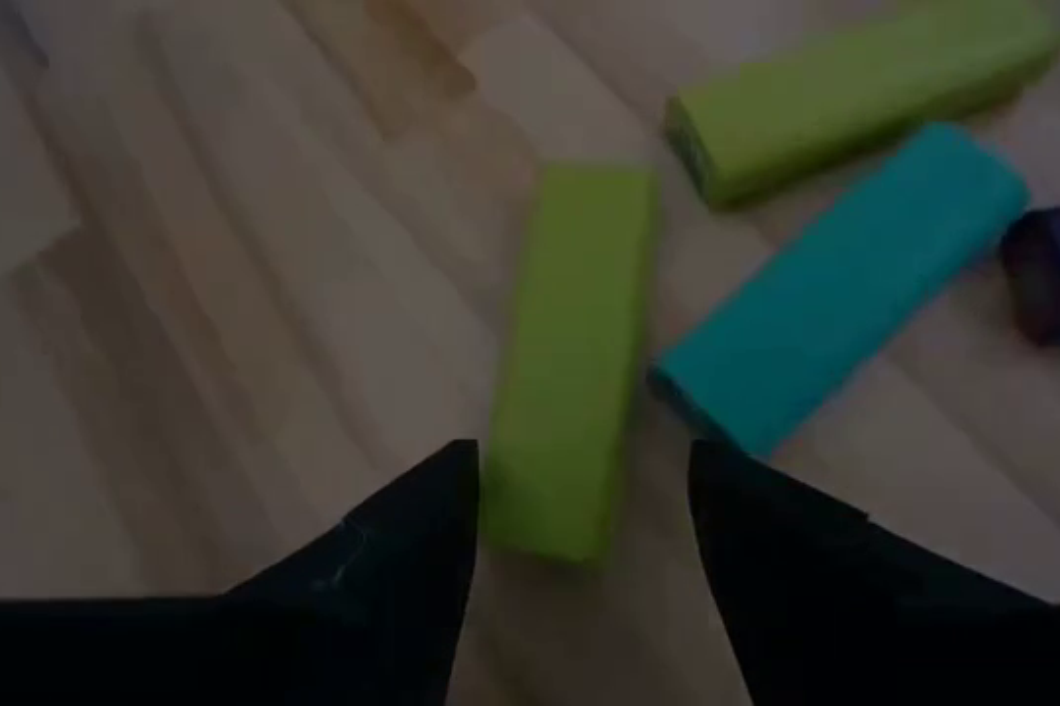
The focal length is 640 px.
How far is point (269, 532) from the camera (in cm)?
12.5
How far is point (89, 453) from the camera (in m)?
0.134
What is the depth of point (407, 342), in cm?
13.5
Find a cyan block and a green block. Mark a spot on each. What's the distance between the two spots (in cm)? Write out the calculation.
Cyan block: pixel (841, 285), depth ≈ 11.5 cm
Green block: pixel (568, 353), depth ≈ 11.6 cm
Gap across the image ≈ 5.1 cm
Depth gap = 11.6 − 11.5 = 0.1 cm
Total distance = √(gap across the image² + depth gap²) = √(5.1² + 0.1²) = 5.1 cm
